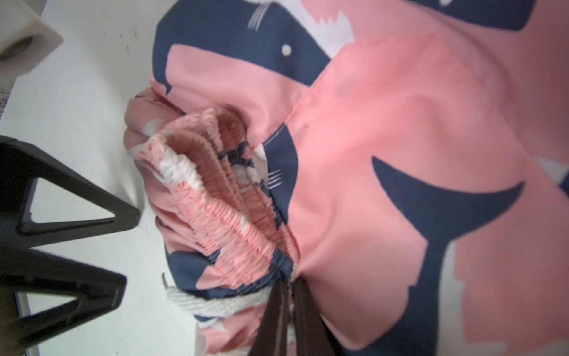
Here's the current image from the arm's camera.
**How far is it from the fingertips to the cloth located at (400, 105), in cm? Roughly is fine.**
9

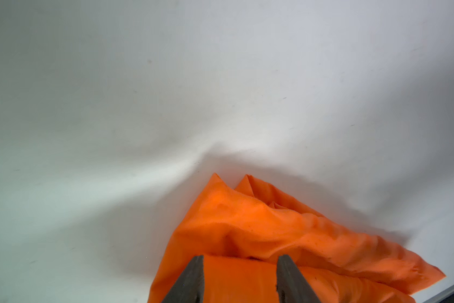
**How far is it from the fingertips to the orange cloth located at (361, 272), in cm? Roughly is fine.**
18

